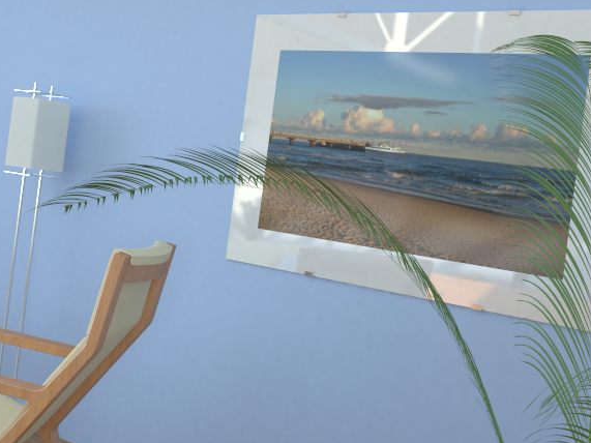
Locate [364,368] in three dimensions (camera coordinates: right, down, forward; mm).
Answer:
(233, 497, 3136)

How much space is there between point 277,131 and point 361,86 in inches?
15.1

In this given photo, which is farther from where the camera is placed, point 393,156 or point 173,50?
point 173,50

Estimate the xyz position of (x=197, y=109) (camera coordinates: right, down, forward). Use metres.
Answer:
(-0.39, -0.45, 3.63)

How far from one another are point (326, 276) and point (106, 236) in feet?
3.74

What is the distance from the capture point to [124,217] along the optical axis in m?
3.84

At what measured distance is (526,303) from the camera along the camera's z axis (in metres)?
2.81

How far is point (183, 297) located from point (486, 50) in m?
1.52

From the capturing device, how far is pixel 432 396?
2987mm

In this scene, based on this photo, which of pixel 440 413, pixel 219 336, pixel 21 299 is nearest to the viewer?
pixel 440 413

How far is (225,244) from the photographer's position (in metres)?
3.51

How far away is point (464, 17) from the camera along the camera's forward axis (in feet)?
9.73

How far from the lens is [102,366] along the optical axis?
3.10 meters

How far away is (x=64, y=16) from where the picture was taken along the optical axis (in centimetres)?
412

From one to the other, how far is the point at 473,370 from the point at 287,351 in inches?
68.7

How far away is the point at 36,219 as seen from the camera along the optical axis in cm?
399

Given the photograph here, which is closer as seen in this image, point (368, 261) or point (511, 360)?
point (511, 360)

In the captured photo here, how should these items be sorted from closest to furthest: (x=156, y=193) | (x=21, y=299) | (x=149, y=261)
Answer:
1. (x=149, y=261)
2. (x=156, y=193)
3. (x=21, y=299)

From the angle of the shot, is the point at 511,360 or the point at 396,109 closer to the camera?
the point at 511,360

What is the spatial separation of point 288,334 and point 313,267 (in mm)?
267

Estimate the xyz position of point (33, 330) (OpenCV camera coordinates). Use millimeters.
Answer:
(-1188, 495, 4145)

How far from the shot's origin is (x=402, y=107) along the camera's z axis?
3.08 meters

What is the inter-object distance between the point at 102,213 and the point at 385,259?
1.40 meters
